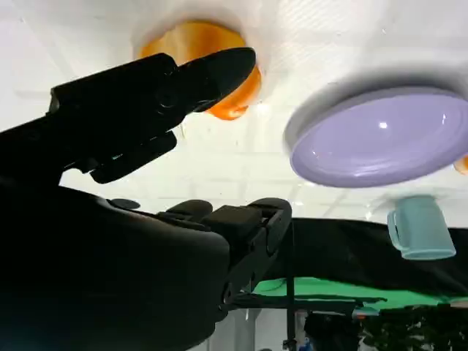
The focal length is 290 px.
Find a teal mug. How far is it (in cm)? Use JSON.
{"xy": [418, 230], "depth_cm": 46.5}
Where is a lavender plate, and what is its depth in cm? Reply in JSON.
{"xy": [392, 135], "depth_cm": 33.1}
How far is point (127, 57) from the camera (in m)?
0.24
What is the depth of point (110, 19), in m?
0.21
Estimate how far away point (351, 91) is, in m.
0.27
